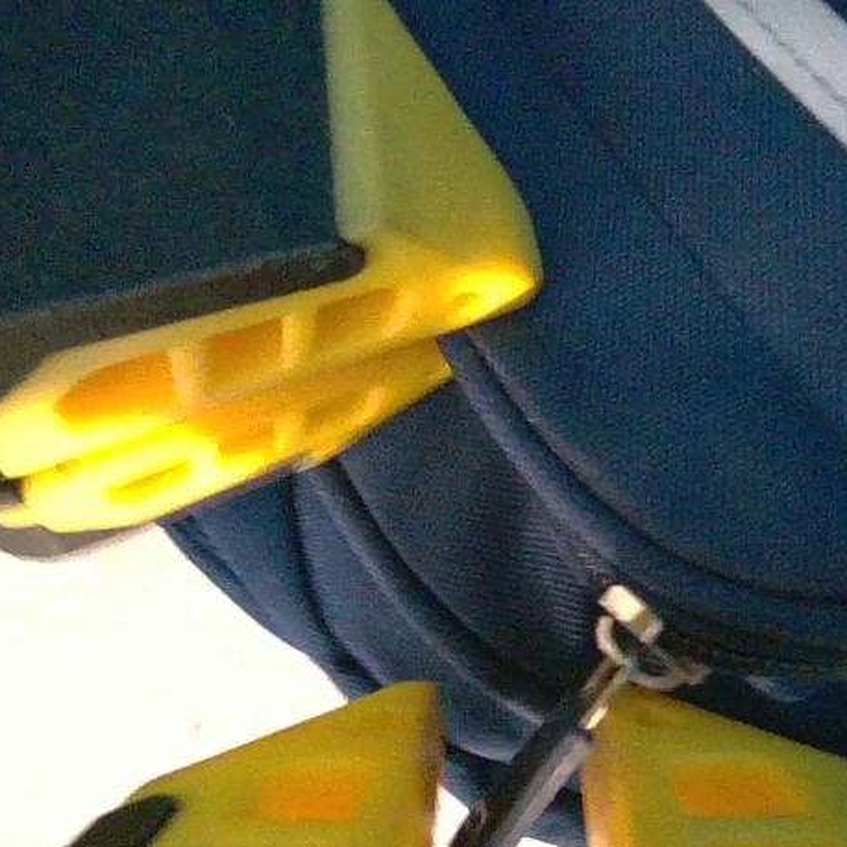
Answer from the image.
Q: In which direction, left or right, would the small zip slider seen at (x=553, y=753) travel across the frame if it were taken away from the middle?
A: right
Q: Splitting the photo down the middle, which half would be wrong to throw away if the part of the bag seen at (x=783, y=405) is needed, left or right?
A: right
